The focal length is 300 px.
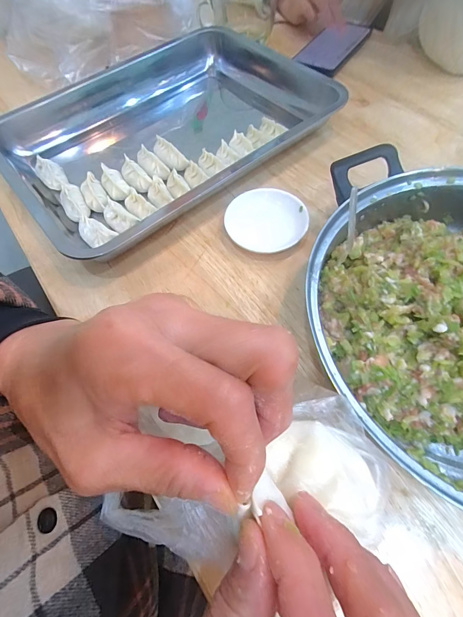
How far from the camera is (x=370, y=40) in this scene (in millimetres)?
509

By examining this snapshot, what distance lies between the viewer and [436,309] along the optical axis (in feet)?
0.683

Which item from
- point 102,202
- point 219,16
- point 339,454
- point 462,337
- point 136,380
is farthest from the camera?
point 219,16

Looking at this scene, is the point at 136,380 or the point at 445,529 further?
the point at 445,529

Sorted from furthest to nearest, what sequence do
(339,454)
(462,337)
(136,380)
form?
(462,337), (339,454), (136,380)

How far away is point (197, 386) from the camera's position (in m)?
0.099

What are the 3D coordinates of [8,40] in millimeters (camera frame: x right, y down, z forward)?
(-345, -415, 462)

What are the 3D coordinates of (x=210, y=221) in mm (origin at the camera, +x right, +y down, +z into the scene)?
(-24, -100, 345)

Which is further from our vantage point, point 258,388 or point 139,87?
point 139,87

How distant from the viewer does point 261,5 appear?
509mm

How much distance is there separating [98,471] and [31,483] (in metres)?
0.150

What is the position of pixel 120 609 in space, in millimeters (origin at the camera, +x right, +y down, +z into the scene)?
(-81, 221, 224)

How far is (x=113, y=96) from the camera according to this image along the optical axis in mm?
432

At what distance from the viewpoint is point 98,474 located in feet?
0.364

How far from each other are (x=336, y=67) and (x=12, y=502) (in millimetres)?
642

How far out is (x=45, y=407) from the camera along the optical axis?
4.76 inches

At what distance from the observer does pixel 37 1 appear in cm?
41.5

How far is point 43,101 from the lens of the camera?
15.56 inches

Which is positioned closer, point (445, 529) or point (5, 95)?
point (445, 529)

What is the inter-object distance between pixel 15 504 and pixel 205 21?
25.87 inches

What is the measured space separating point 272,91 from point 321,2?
194mm

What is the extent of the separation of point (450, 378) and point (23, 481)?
0.976 ft

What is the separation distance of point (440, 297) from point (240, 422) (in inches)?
7.38
